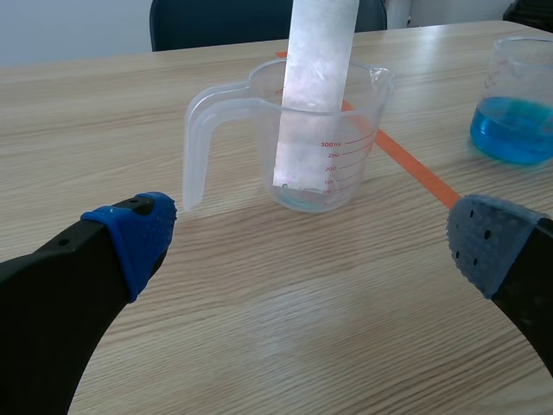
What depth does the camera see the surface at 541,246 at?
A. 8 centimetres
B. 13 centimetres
A.
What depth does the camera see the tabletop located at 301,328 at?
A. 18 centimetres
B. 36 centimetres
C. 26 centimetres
A.
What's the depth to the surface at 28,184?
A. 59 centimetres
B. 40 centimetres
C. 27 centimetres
C.
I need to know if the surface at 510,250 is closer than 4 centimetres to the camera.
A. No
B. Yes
A.
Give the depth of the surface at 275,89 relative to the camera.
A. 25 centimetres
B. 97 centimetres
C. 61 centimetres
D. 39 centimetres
A.
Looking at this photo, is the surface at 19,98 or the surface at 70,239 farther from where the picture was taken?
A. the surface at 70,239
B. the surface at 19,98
B.
